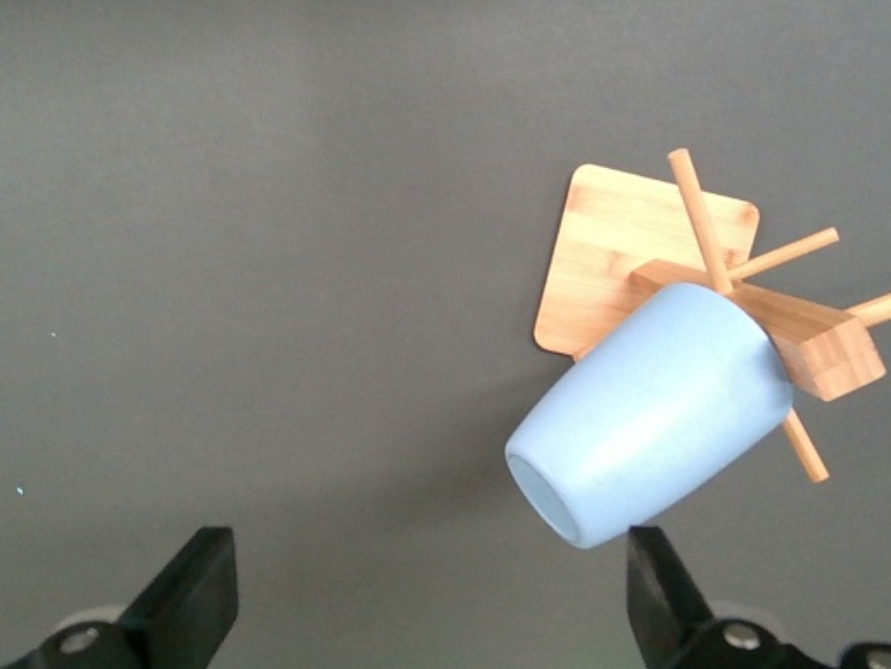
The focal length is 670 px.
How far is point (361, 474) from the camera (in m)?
0.616
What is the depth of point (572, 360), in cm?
59.5
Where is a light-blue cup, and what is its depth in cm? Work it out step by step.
Pixel: (686, 384)
Edge pixels: (535, 505), (759, 326)
Span in pixels = √((759 - 535)² + (505 - 326)²) = 287 px
Actual span ≈ 12.3 cm
Depth = focal length · actual span / span in pixels = 670 · 12.3 / 287 = 28.7 cm
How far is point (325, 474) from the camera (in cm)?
61.7
